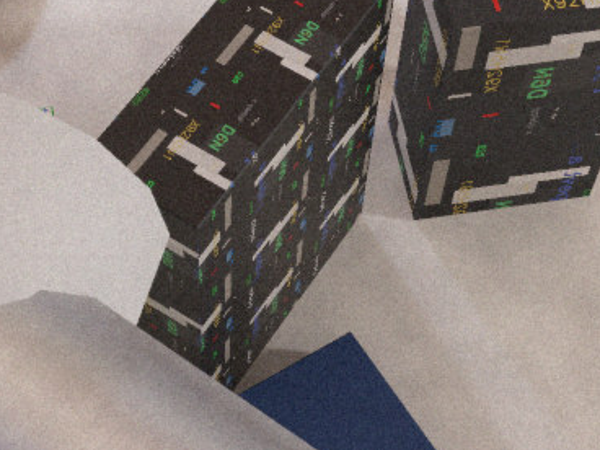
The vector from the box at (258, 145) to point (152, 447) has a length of 30 cm.
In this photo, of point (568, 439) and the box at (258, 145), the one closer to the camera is the box at (258, 145).
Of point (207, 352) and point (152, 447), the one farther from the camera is point (207, 352).
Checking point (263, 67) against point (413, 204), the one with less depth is point (263, 67).
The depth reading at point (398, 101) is 83 cm.
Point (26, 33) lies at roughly 89 cm from the camera.
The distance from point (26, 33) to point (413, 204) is 25 cm.
